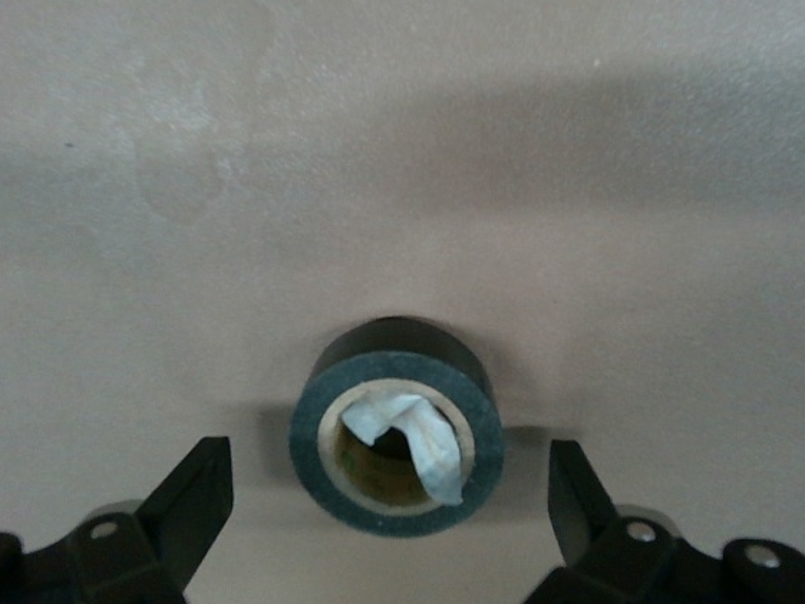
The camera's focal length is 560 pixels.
4 inches of clearance, enough for the small black tape roll?
Yes
From the camera, how far is the small black tape roll in inches? Leave out the unit.
5.5
